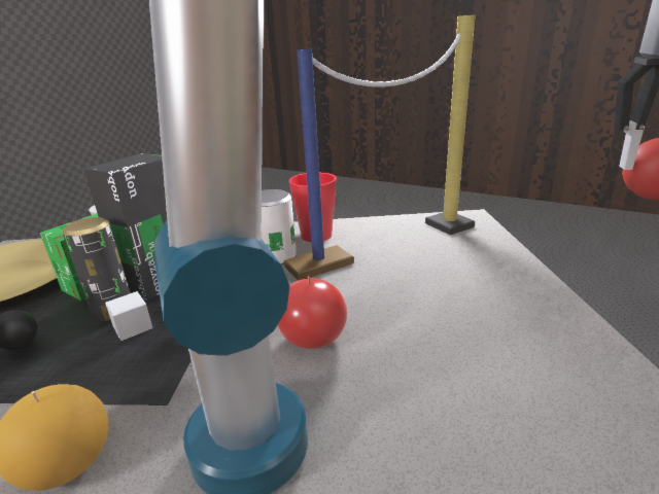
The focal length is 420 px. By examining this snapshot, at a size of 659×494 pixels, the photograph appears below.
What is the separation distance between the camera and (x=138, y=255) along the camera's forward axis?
58.0 centimetres

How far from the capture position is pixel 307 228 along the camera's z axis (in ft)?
2.46

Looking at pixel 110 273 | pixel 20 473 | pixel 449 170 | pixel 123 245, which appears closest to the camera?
pixel 20 473

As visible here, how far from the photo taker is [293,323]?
1.494ft

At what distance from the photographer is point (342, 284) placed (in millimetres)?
623

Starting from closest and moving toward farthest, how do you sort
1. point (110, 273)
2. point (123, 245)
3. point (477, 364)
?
point (477, 364) < point (110, 273) < point (123, 245)

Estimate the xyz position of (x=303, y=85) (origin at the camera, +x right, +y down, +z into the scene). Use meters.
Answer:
(-0.035, -0.213, 0.553)

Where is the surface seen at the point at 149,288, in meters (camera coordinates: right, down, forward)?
(-0.261, 0.060, 0.606)

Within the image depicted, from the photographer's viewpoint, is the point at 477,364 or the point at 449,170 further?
the point at 449,170

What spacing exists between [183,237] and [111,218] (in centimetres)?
37.4

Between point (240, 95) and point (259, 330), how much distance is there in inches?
5.83

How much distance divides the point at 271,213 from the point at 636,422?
0.50 metres

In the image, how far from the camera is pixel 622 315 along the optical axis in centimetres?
190.9

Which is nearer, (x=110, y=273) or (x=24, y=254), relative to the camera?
(x=110, y=273)

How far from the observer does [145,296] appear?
0.61m

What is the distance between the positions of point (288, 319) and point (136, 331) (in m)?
0.22

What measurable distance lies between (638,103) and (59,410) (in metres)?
0.62

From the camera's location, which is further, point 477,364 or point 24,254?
point 24,254

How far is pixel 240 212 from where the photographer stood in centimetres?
25.7

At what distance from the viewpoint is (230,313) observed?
0.27 metres

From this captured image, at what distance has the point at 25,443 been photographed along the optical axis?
31.4 cm

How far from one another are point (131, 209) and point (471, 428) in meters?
0.48

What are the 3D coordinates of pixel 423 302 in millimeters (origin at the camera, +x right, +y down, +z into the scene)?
(129, 75, 571)
